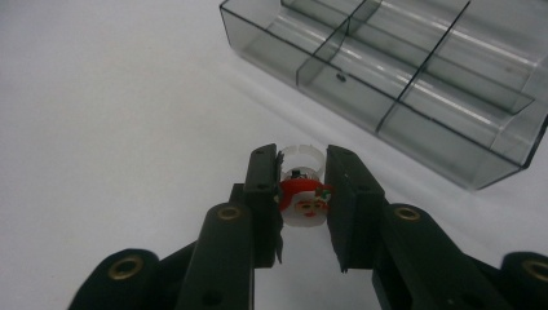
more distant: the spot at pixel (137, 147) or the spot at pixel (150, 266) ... spot at pixel (137, 147)
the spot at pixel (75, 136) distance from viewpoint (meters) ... 0.193
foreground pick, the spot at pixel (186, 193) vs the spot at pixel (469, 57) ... spot at pixel (186, 193)
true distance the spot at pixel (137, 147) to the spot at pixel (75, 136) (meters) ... 0.048
